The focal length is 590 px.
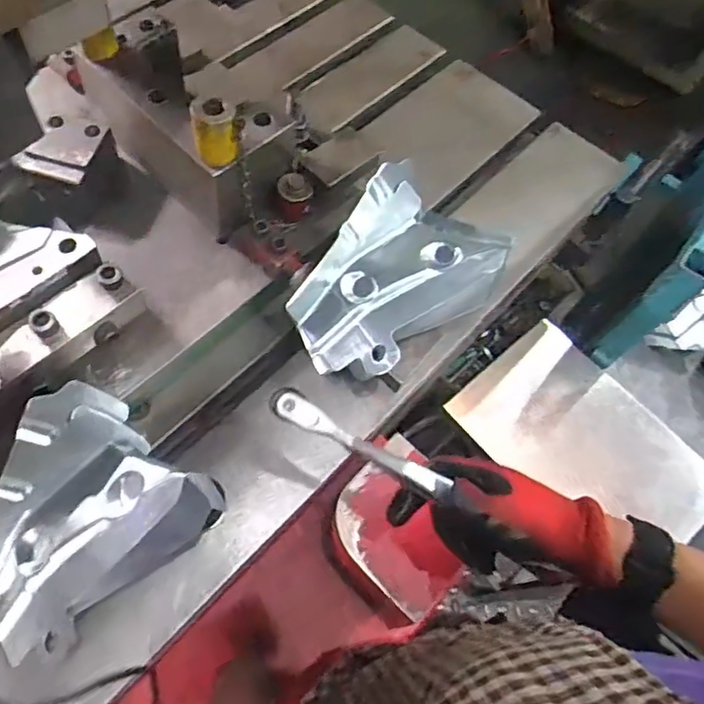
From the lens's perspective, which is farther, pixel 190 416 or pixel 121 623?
pixel 190 416

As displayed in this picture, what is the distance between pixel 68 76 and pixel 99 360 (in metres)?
0.38

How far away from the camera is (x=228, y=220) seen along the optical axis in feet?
2.03

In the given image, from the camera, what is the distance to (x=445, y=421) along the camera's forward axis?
0.87 meters

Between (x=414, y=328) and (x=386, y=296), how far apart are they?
0.170 feet

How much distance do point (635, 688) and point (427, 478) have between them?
0.20m

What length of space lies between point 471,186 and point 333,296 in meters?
0.30

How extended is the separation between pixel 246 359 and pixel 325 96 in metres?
0.41

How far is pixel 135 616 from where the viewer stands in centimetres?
52.8

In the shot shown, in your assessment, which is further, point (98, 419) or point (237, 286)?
point (237, 286)

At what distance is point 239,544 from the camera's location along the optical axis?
1.841 feet

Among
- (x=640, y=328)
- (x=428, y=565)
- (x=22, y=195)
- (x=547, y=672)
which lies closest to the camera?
(x=547, y=672)

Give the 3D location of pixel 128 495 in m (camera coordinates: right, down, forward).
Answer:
(-0.184, 0.115, 0.473)

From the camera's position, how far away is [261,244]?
0.61 m

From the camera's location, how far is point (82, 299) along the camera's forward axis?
53.0 centimetres

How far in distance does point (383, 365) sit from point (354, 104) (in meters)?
0.44

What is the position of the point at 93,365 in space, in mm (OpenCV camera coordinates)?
(-251, 11, 545)

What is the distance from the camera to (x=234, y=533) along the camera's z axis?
563 mm

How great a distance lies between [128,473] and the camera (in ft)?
1.58

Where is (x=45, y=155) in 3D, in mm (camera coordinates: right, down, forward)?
(-326, -209, 575)

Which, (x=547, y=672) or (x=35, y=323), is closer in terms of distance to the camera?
(x=547, y=672)

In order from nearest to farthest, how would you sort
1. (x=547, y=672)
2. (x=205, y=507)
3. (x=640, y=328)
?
(x=547, y=672) → (x=205, y=507) → (x=640, y=328)

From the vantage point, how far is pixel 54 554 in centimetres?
46.9
